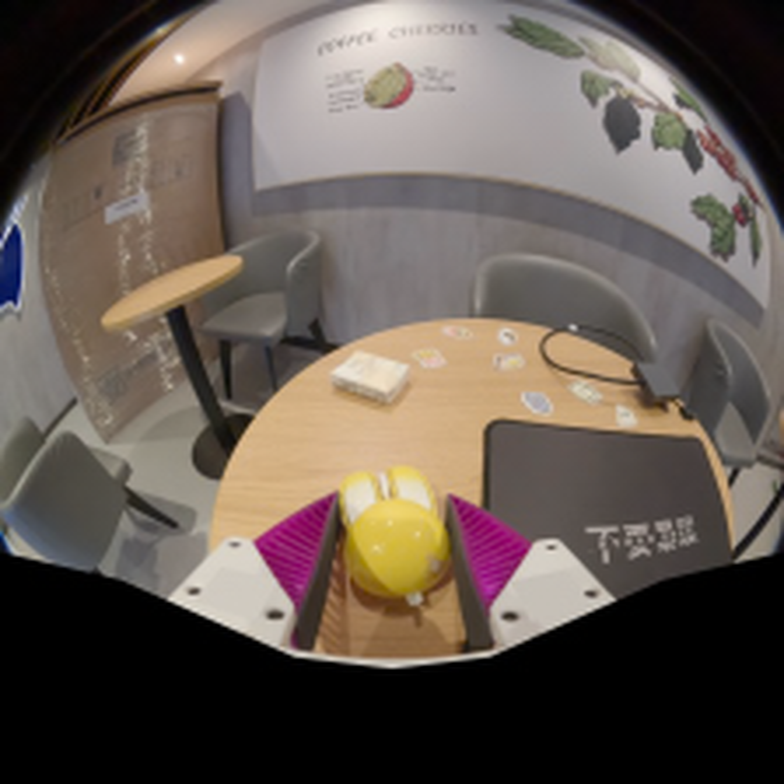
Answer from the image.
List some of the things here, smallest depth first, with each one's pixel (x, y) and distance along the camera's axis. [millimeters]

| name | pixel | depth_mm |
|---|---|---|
| small sticker | [624, 414] | 268 |
| small sticker | [533, 400] | 291 |
| white tissue pack | [369, 376] | 297 |
| small sticker | [589, 393] | 299 |
| small sticker | [505, 362] | 349 |
| small sticker | [428, 358] | 353 |
| grey chair | [530, 288] | 925 |
| grey chair | [274, 295] | 1522 |

